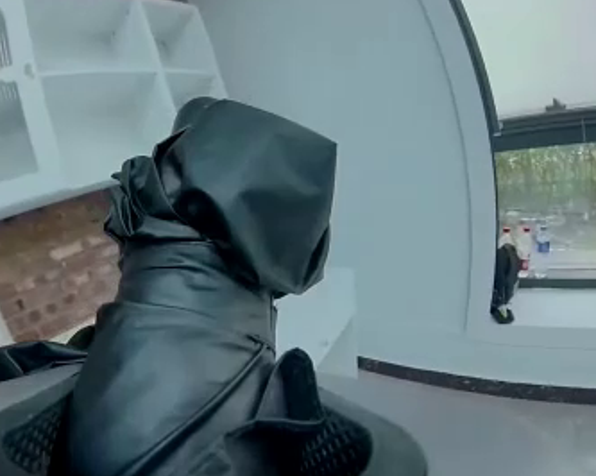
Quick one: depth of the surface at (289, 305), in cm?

84 cm

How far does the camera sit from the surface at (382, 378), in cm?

140 cm

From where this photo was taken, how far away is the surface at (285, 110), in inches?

47 in

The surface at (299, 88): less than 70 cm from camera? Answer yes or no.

No

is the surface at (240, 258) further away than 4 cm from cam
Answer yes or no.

Yes

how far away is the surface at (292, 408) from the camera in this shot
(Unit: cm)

8 cm

